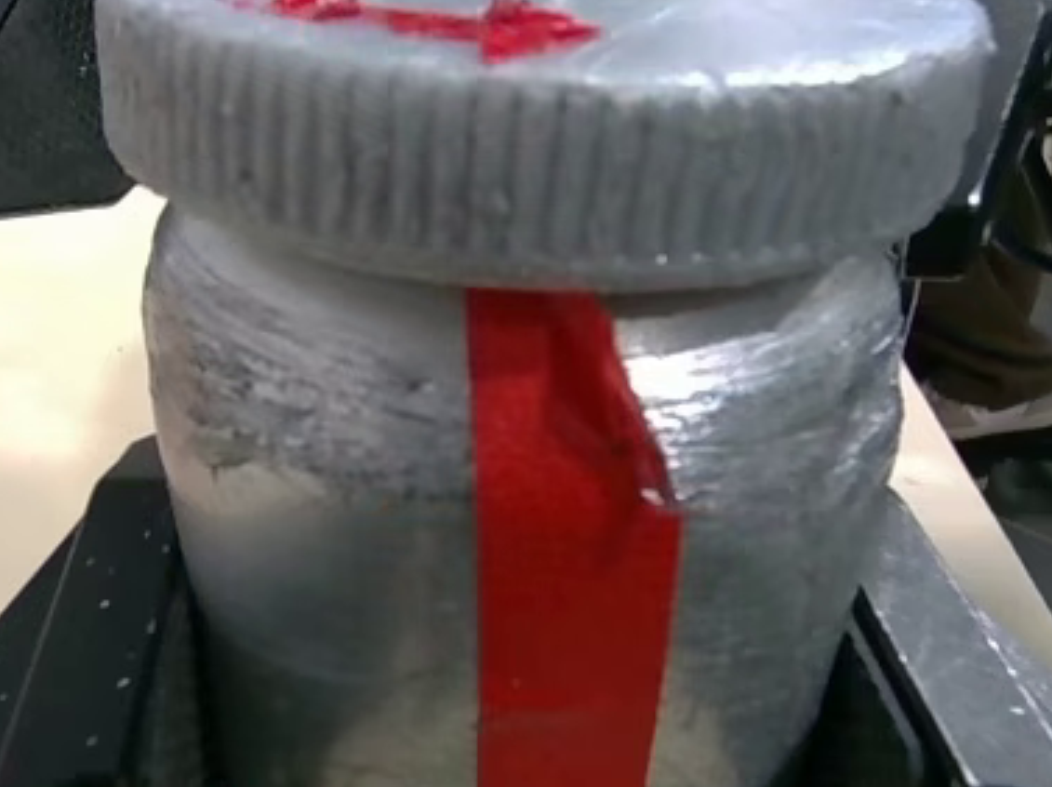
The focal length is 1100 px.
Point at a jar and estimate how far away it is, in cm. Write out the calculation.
Position in the image: (500, 626)
Opposite edges: (171, 477), (885, 477)
Size in pixels = 885 − 171 = 714 px
Physical size ≈ 4.1 cm
Depth = focal length × physical size ÷ size in pixels = 1100 × 4.1 ÷ 714 = 6.3 cm
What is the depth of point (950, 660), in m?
0.06
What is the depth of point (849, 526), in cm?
6.1
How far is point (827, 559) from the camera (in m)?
0.06
